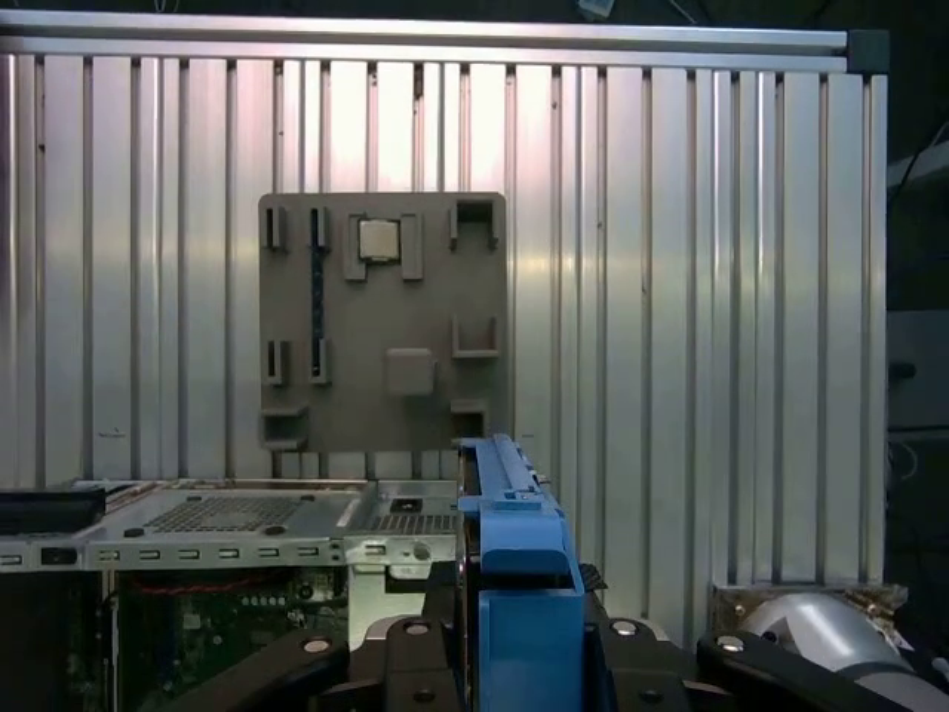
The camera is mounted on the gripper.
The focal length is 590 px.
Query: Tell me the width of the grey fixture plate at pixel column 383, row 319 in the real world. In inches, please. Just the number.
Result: 8.1
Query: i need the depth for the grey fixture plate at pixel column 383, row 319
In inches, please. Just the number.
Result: 19.5
